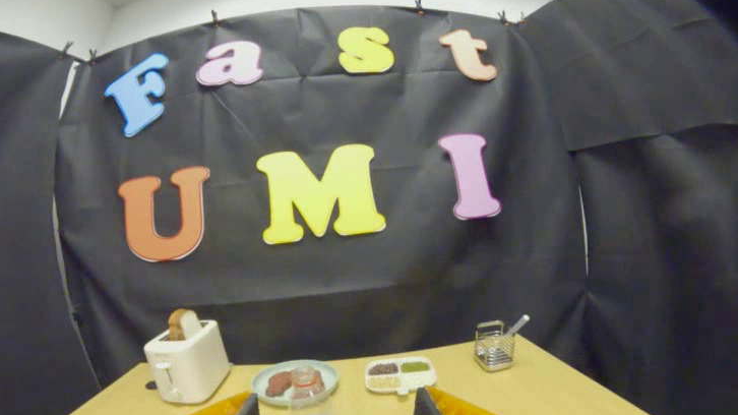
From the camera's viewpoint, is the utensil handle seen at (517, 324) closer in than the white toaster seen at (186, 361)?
no
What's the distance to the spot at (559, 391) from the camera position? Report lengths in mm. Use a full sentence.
The camera sees the spot at (559, 391) at a depth of 461 mm.
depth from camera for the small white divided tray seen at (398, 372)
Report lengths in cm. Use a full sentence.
The small white divided tray seen at (398, 372) has a depth from the camera of 64.4 cm.
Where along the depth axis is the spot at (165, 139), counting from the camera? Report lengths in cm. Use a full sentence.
The spot at (165, 139) appears at a camera distance of 87.9 cm.
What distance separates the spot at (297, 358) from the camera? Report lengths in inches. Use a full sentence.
From where the picture was taken, the spot at (297, 358) is about 32.0 in away.
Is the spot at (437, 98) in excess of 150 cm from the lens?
no
